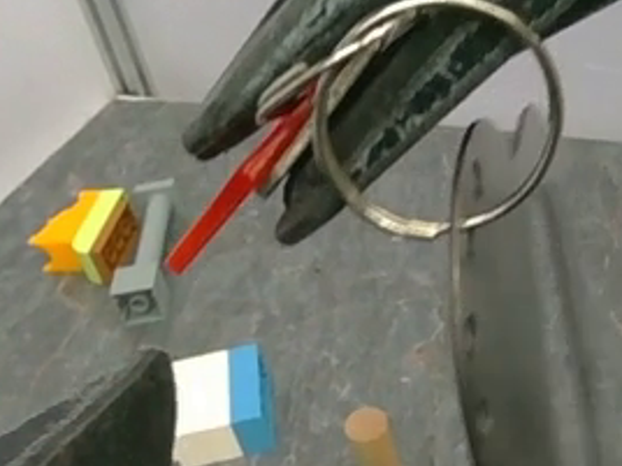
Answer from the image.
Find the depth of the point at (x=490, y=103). 0.853 m
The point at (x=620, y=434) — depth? 0.560 m
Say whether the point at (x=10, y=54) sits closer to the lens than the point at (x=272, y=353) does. Nope
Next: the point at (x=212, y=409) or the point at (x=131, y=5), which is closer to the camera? The point at (x=212, y=409)
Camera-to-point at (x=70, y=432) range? 0.113 m
